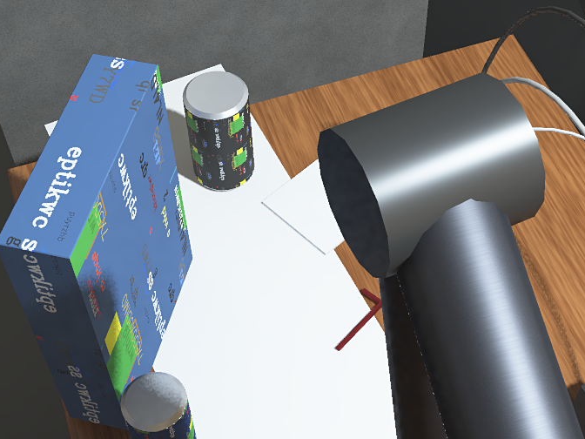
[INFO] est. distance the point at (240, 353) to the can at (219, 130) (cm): 22
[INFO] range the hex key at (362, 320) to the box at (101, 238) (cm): 32
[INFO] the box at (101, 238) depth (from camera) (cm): 81
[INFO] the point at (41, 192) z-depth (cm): 79
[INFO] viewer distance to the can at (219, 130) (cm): 106
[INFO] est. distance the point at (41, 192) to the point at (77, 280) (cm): 7
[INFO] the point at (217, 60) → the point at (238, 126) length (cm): 46
